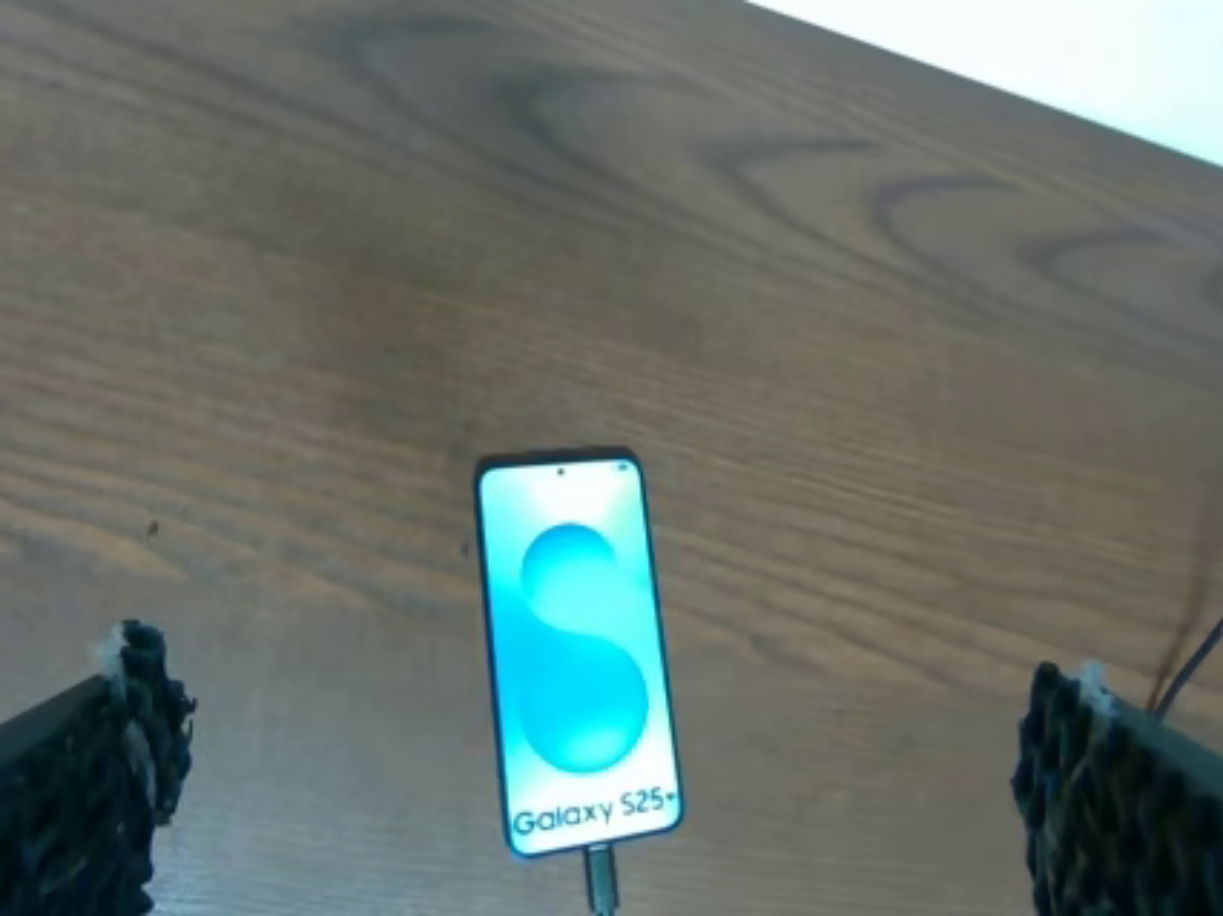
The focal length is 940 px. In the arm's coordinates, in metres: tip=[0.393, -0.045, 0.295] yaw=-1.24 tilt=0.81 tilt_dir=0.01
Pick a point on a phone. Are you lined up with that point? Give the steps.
Phone: pixel (587, 742)
Going straight down, the gripper lands at: (365, 698)
Error right in the picture ≈ 0.089 m
Error up in the picture ≈ -0.016 m
Picture right, in the arm's axes = (cos(yaw), sin(yaw)) = (cos(-1.24), sin(-1.24)) = (0.325, -0.946)
Picture up, in the arm's axes = (-sin(yaw), cos(yaw)) = (0.946, 0.325)
Move = error right × picture right + error up × picture up = 0.089 × (0.325, -0.946) + (-0.016) × (0.946, 0.325) = (0.014, -0.089) m
Target = tip + move = (0.393, -0.045) + (0.014, -0.089) = (0.407, -0.134) m
Length of the move = √(0.014² + (-0.089)²) = 0.090 m
Lined up (within 0.02 m)? 0.090 ≥ 0.02, so no
